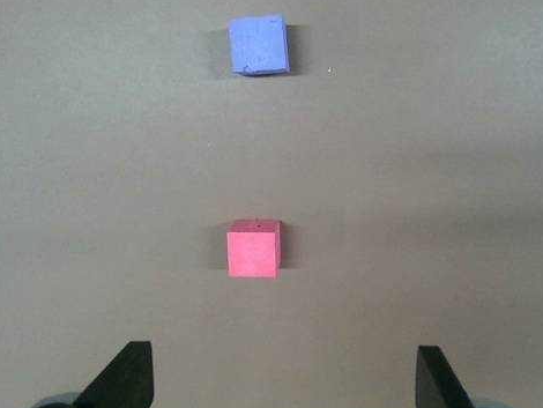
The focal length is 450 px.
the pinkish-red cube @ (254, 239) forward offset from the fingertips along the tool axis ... 15.2 inches
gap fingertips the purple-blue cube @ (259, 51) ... 16.3 inches
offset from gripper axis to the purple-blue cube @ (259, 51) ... left by 2.0 inches; up by 7.9 inches
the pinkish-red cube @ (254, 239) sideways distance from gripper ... left by 2.5 inches
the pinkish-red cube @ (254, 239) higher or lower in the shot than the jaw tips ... higher
